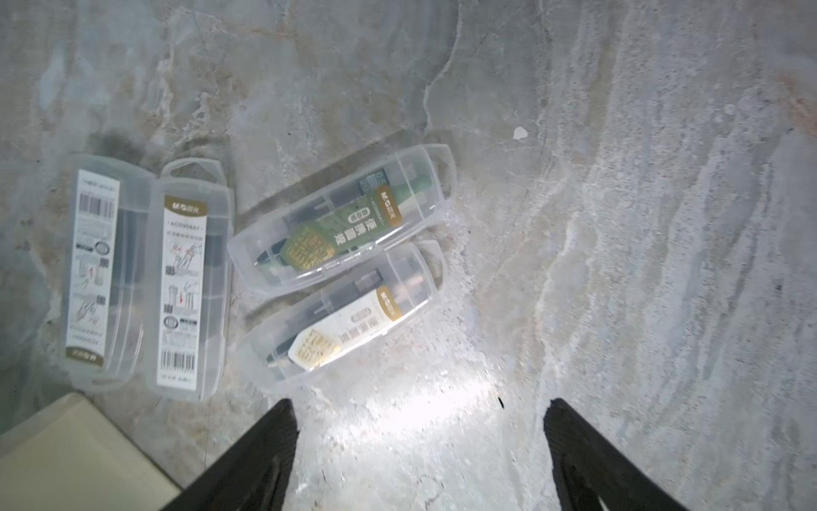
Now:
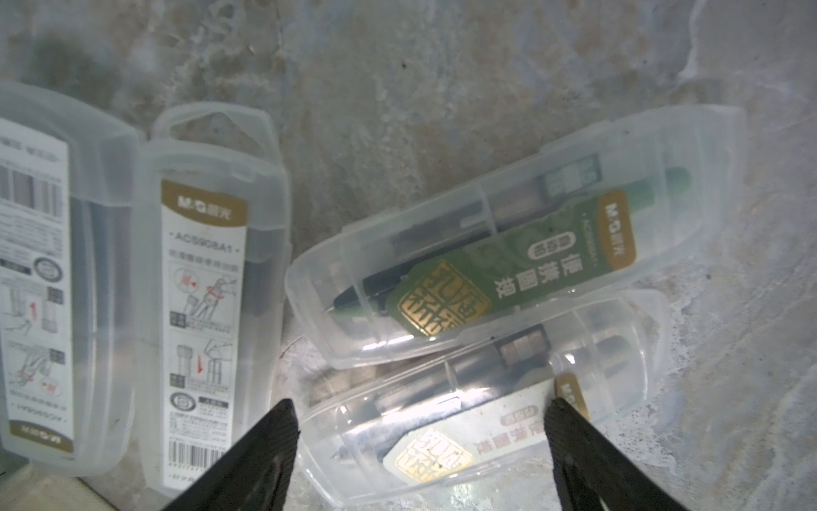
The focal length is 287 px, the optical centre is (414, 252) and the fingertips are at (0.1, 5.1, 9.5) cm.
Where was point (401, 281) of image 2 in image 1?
[288, 240]
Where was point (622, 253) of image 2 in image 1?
[394, 216]
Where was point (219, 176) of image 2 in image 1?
[192, 191]
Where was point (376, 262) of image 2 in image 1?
[278, 235]
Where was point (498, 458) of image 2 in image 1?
[354, 345]
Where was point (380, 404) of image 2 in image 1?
[285, 319]
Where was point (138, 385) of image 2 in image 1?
[145, 319]
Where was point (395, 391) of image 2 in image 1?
[293, 311]
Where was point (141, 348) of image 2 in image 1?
[148, 292]
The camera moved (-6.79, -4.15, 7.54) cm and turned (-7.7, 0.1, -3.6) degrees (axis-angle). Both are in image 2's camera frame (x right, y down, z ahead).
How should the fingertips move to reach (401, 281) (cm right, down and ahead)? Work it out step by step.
Match in image 1: (288, 240)
Lens distortion: small
Without the rotation = (288, 240) rotated by (7.7, -0.1, 3.6) degrees = (288, 193)
Parallax in x = 288 - 401 = -113 px
Pixels from centre = 288 - 414 = -126 px
Depth = (focal length × move right - pixels from centre × move ahead) / parallax = (287 × (-6.79) - (-126) × 7.54) / (-113) = (-1948.73 - (-950.04)) / (-113) = -998.69 / (-113) = 8.8 cm
Right of the camera = (x - centre x) × depth / focal length = (401 - 414) × 8.8 / 287 = -0.4 cm
Down from the camera = (y - centre y) × depth / focal length = (281 - 252) × 8.8 / 287 = 0.9 cm
From the fingertips = (right, down, depth) - fingertips = (-0.4, 0.9, 8.8) - (0.1, 5.1, 9.5) = (-0.5, -4.2, -0.7) cm
Between the fingers? no
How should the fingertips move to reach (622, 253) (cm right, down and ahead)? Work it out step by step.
Match in image 1: (394, 216)
Lens distortion: small
Without the rotation = (394, 216) rotated by (7.7, -0.1, 3.6) degrees = (397, 175)
Parallax in x = 397 - 622 = -225 px
Pixels from centre = 397 - 414 = -17 px
Depth = (focal length × move right - pixels from centre × move ahead) / parallax = (287 × (-6.79) - (-17) × 7.54) / (-225) = (-1948.73 - (-128.18)) / (-225) = -1820.55 / (-225) = 8.1 cm
Right of the camera = (x - centre x) × depth / focal length = (622 - 414) × 8.1 / 287 = 5.9 cm
Down from the camera = (y - centre y) × depth / focal length = (253 - 252) × 8.1 / 287 = 0.0 cm
From the fingertips = (right, down, depth) - fingertips = (5.9, 0.0, 8.1) - (0.1, 5.1, 9.5) = (5.8, -5.1, -1.4) cm
Between the fingers? no
